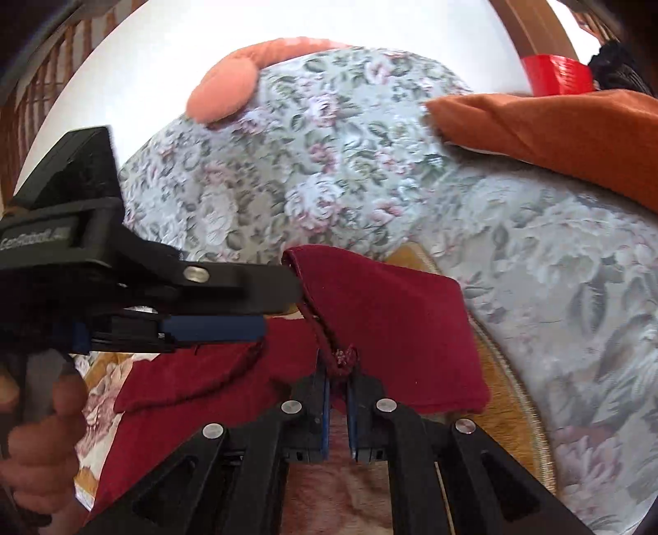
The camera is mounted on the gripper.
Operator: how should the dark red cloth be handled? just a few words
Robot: grip an edge and lift gently
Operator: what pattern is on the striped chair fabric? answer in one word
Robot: floral
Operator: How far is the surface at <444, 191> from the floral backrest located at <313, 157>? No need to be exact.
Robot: 278 millimeters
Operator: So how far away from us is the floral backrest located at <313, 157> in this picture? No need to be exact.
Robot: 486 millimeters
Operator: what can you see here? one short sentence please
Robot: there's a floral chair with a dark red cloth on it, some orange fabric items, black grippers and a person's hand.
